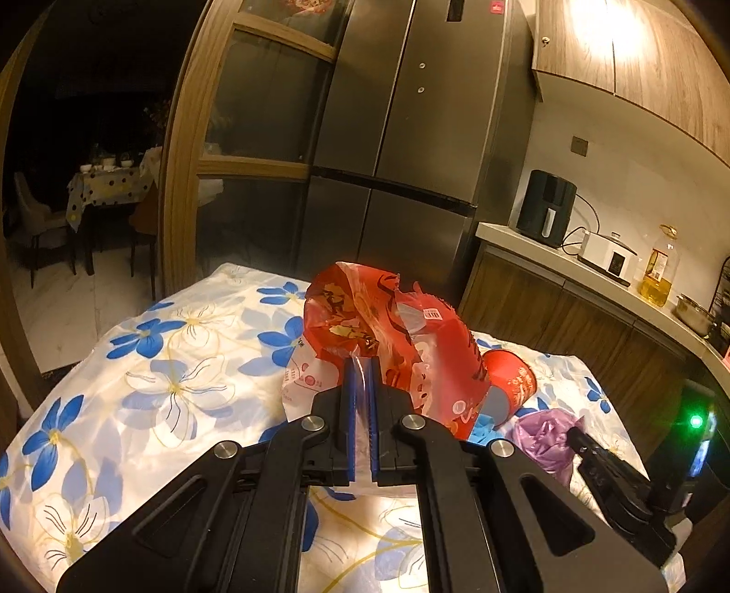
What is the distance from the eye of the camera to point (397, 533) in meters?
0.14

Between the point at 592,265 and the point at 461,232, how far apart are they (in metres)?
0.60

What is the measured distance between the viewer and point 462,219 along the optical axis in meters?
0.77

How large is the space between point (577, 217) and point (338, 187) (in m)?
1.10

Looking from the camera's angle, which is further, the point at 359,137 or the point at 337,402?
the point at 359,137

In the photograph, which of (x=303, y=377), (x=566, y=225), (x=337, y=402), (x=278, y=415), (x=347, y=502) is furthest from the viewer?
(x=566, y=225)

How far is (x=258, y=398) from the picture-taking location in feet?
0.74

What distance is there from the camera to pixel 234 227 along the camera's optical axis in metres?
1.09

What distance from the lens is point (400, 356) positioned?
0.429ft

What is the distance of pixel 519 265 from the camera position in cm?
80.8

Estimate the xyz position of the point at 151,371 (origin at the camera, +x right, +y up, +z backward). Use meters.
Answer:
(-0.199, -0.070, -0.204)

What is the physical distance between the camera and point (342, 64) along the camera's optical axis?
2.889 ft

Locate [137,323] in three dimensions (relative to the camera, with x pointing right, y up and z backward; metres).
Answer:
(-0.295, -0.035, -0.282)

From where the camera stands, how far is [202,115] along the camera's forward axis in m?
0.69

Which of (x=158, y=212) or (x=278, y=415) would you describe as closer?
(x=278, y=415)

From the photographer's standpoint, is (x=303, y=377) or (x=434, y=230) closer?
(x=303, y=377)

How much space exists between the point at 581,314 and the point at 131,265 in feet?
8.05

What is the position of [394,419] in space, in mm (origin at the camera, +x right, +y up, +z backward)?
(9, -38, -83)

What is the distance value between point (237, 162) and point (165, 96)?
1.67 meters

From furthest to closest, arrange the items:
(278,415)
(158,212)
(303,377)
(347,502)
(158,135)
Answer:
(158,135)
(158,212)
(278,415)
(347,502)
(303,377)

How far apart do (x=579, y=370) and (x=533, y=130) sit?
122.8 centimetres

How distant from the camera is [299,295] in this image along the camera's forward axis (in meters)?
0.44

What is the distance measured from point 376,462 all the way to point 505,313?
929 millimetres
